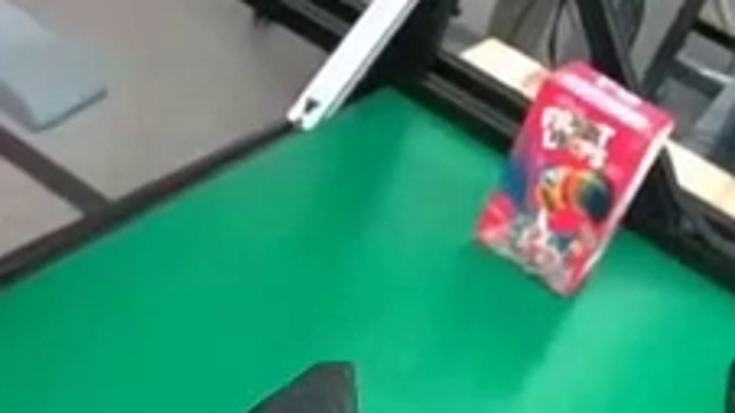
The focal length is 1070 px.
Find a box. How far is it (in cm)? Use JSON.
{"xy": [590, 141], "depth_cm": 61.7}
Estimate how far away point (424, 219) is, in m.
0.68
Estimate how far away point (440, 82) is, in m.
0.82
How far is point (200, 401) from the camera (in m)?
0.48
